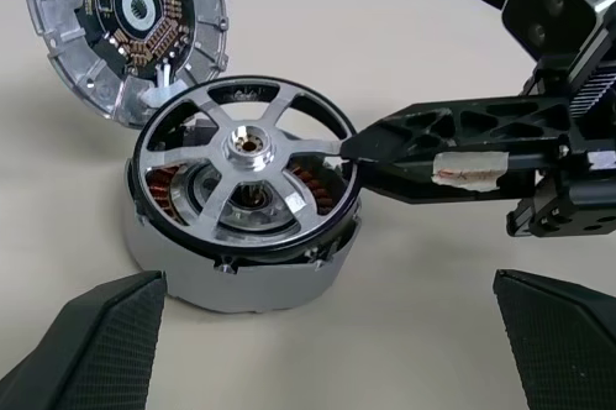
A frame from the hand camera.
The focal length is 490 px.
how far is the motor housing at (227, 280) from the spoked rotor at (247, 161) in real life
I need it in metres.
Just about 0.043 m.

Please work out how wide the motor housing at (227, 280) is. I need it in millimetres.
About 81 mm.

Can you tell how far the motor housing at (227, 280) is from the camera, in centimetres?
Looks like 16.4 cm.

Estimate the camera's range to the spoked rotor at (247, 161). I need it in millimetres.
171 mm.

